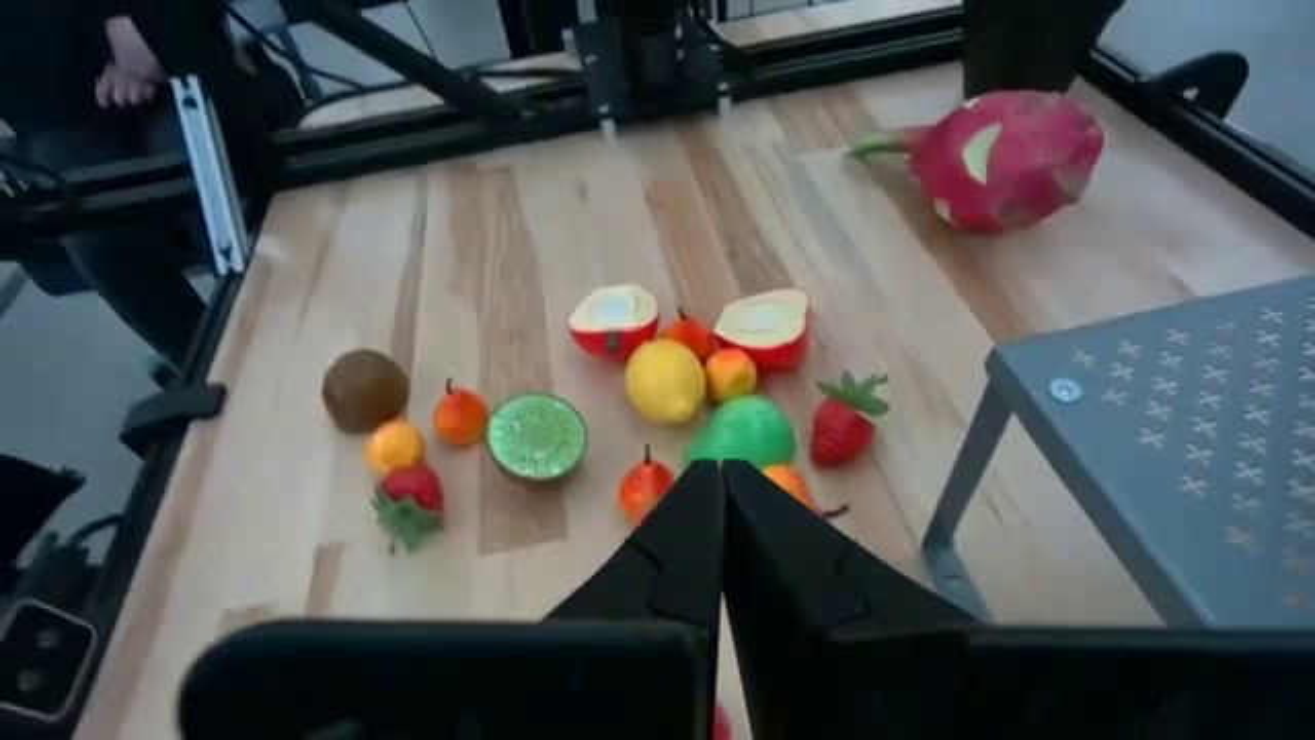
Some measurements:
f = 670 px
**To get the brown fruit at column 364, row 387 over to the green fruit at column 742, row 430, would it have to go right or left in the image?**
right

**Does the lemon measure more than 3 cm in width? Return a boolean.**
true

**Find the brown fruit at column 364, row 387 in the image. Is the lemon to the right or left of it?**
right

